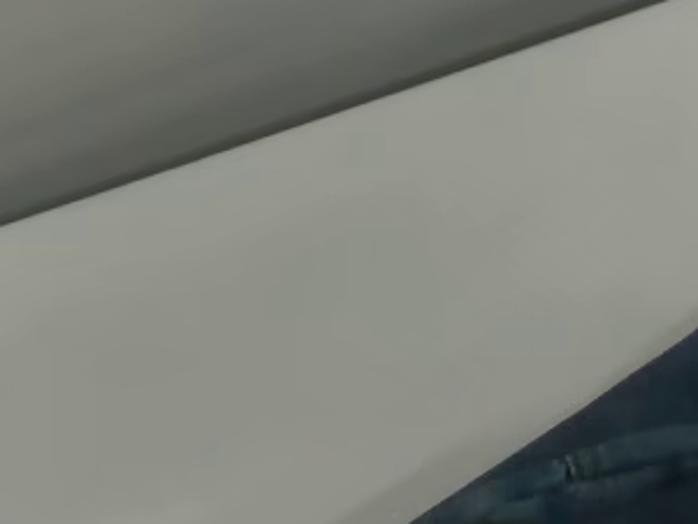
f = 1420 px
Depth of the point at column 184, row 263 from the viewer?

Around 447 millimeters

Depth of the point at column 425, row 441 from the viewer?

Around 408 millimeters

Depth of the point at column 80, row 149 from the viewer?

Around 538 millimeters

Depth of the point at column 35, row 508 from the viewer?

Around 394 millimeters

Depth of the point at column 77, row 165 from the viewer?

Around 545 millimeters

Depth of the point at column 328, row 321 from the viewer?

Around 435 millimeters

